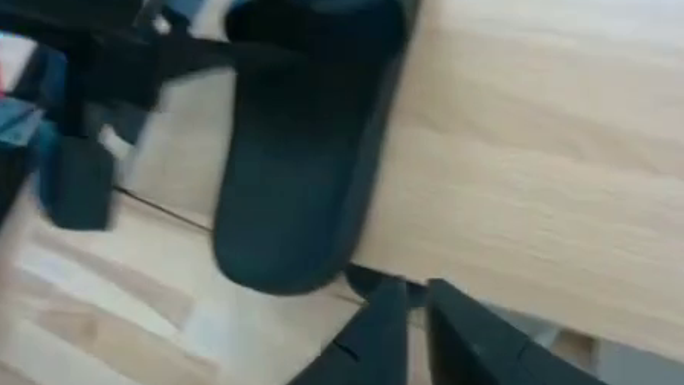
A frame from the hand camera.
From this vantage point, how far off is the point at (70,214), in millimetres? 183
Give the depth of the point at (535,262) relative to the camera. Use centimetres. 21.5
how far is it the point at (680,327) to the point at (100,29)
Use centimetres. 24.3
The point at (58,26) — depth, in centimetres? 17.2
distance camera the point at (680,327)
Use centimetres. 18.6
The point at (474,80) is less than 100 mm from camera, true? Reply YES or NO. NO
